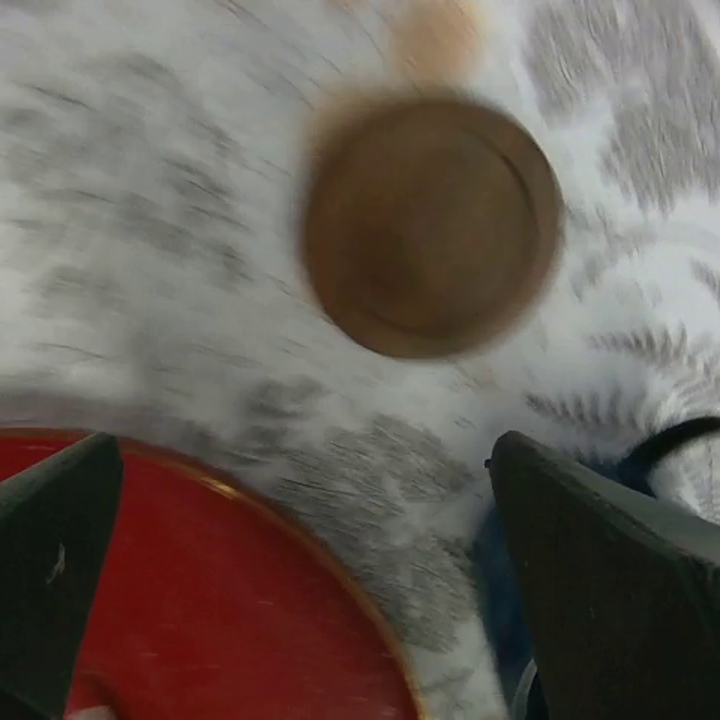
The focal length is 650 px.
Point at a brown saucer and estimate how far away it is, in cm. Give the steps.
Position in the image: (432, 210)
Edge pixels: (425, 357), (438, 98)
Size in pixels = sqrt((438 - 425)**2 + (357 - 98)**2) = 259 px
True size ~ 8.8 cm
Distance = focal length * true size / size in pixels = 650 * 8.8 / 259 = 22.1 cm
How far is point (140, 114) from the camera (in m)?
0.224
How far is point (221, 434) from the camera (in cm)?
25.1
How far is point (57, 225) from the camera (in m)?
0.235
